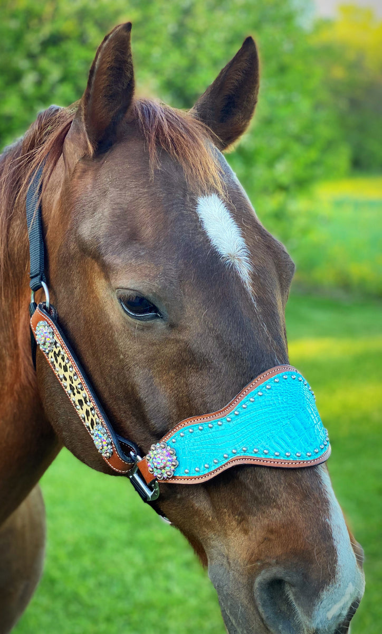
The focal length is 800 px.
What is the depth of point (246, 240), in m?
0.812
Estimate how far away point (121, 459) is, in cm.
81.2
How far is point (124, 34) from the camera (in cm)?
78.8
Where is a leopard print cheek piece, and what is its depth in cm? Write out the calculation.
Location: (77, 390)
Opposite edges: (35, 310), (123, 472)
Span in pixels = sqrt((123 - 35)^2 + (472 - 310)^2) = 184 px
Actual span ≈ 19.0 cm
Depth = focal length * actual span / span in pixels = 800 * 19.0 / 184 = 82.6 cm
